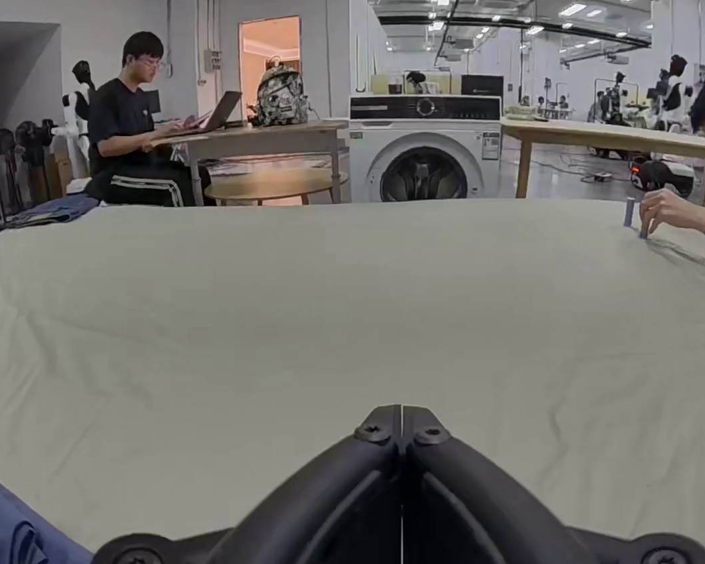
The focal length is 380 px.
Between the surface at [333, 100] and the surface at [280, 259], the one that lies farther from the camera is the surface at [333, 100].
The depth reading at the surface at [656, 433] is 248 millimetres.
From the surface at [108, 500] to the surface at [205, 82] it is 6622 millimetres.
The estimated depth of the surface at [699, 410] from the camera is 252 millimetres.
